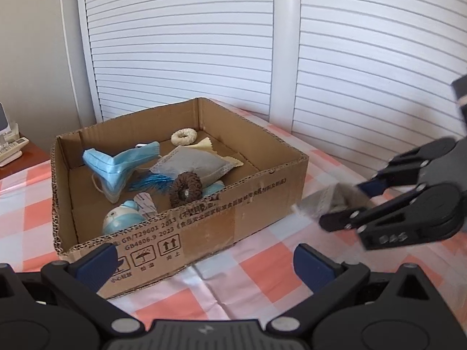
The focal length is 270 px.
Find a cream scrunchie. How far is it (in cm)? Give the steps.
Position in the image: (185, 136)
Endpoints: (171, 137), (196, 136)
Apparent size = √((196 - 171)² + (137 - 136)²) = 25 px
True size ≈ 4.1 cm
Depth = focal length · true size / apparent size = 270 · 4.1 / 25 = 44.3 cm
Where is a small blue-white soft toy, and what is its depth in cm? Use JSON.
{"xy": [124, 215], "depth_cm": 23.4}
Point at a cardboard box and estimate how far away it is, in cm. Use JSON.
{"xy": [260, 192], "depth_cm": 24.7}
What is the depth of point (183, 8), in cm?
54.5
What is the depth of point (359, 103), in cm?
39.9
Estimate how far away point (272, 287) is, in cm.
23.0
